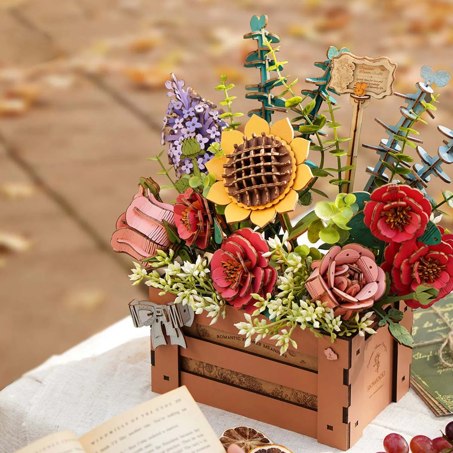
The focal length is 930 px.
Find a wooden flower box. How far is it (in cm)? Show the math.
Pixel: (290, 378)
Edge pixels: (152, 361), (408, 389)
Size in pixels = √((408 − 152)² + (389 − 361)²) = 258 px
Real size ≈ 17.7 cm
Distance = focal length × real size ÷ size in pixels = 930 × 17.7 ÷ 258 = 63.8 cm
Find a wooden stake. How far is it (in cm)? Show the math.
Pixel: (355, 136)
Edge pixels: (347, 193), (360, 96)
Size in pixels = √((360 − 347)² + (193 − 96)²) = 98 px
Real size ≈ 6.6 cm
Distance = focal length × real size ÷ size in pixels = 930 × 6.6 ÷ 98 = 62.6 cm
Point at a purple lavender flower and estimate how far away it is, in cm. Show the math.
Pixel: (190, 125)
Edge pixels: (183, 80), (190, 171)
Size in pixels = √((190 − 183)² + (171 − 80)²) = 91 px
Real size ≈ 6.3 cm
Distance = focal length × real size ÷ size in pixels = 930 × 6.3 ÷ 91 = 64.4 cm
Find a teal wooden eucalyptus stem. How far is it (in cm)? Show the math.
Pixel: (262, 66)
Edge pixels: (257, 16), (268, 122)
Size in pixels = √((268 − 257)² + (122 − 16)²) = 107 px
Real size ≈ 7.5 cm
Distance = focal length × real size ÷ size in pixels = 930 × 7.5 ÷ 107 = 65.2 cm
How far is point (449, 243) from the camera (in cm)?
58.7
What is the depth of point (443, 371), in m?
0.697
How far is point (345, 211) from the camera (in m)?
0.581
